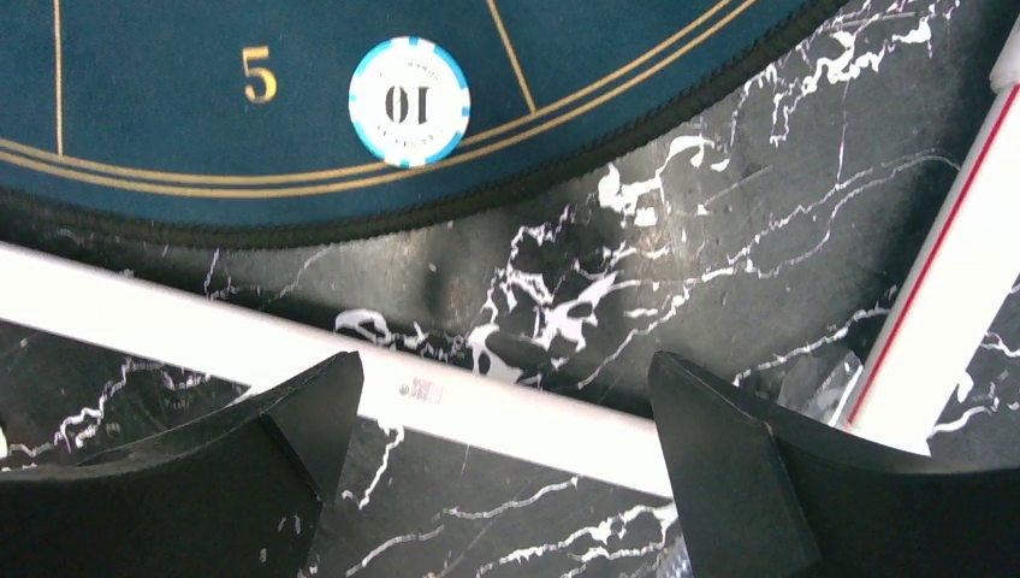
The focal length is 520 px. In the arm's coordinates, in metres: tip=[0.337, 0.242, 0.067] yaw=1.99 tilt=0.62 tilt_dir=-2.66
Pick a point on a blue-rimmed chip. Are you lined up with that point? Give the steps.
Blue-rimmed chip: at (409, 102)
Spot straight below the gripper: (509, 310)
Gap right in the image ≈ -0.032 m
Gap up in the image ≈ 0.075 m
Image right, in the arm's axes = (cos(yaw), sin(yaw)) = (cos(1.99), sin(1.99)) = (-0.407, 0.913)
Image up, in the arm's axes = (-sin(yaw), cos(yaw)) = (-0.913, -0.407)
Move = gap right × image right + gap up × image up = -0.032 × (-0.407, 0.913) + 0.075 × (-0.913, -0.407) = (-0.055, -0.060) m
Target = tip + move = (0.337, 0.242) + (-0.055, -0.060) = (0.282, 0.182) m
Distance to move = √((-0.055)² + (-0.060)²) = 0.081 m
Lined up (within 0.02 m)? 0.081 ≥ 0.02, so no
